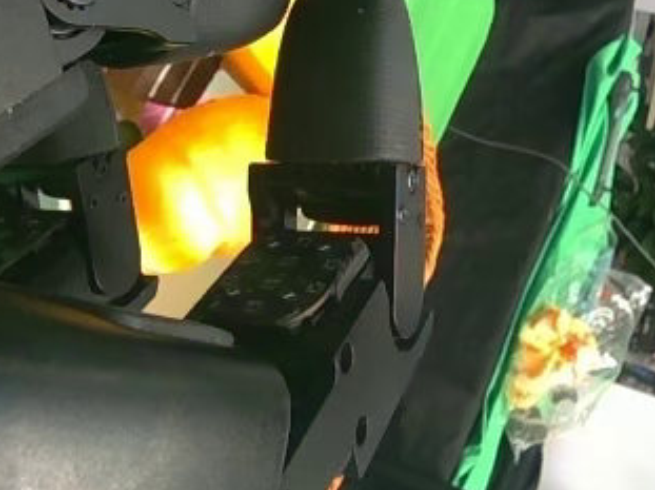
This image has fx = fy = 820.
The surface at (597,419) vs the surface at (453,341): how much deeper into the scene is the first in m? 0.921 meters
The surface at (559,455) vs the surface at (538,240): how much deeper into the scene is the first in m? 0.855 meters
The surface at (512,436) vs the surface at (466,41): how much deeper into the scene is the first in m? 0.328 meters
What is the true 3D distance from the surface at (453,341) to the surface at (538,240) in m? 0.173 meters
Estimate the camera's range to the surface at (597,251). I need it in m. 1.112 meters
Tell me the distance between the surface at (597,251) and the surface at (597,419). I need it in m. 0.960 meters
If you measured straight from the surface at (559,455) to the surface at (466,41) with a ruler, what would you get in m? 1.357 meters
